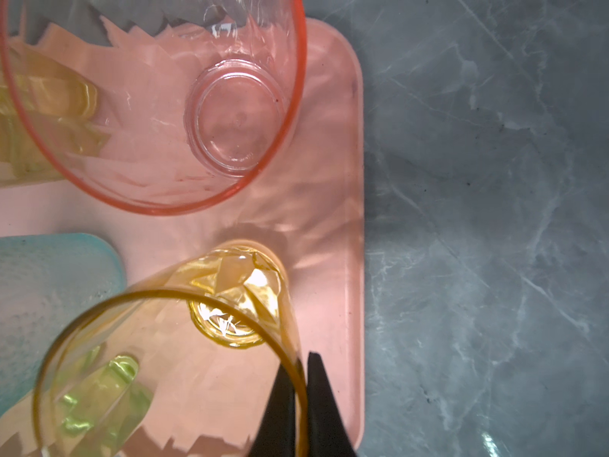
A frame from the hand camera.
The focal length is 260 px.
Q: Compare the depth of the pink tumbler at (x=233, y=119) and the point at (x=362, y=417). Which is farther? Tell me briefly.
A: The more distant is the point at (x=362, y=417).
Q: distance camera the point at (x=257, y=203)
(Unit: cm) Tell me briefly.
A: 16.3 centimetres from the camera.
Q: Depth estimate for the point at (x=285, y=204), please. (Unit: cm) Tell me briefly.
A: Looks like 16.3 centimetres.
